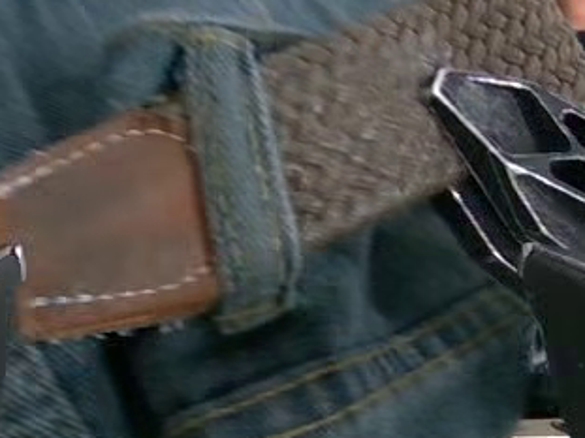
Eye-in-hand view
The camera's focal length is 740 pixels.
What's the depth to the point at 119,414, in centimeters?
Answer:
~12.4 centimeters
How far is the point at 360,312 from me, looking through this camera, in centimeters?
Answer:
~15.6 centimeters
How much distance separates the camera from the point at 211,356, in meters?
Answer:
~0.133 meters
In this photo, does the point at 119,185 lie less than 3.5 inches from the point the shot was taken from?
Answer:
nope
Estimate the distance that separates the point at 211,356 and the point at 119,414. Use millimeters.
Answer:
~19 millimeters
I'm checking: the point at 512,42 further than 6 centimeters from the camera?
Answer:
yep
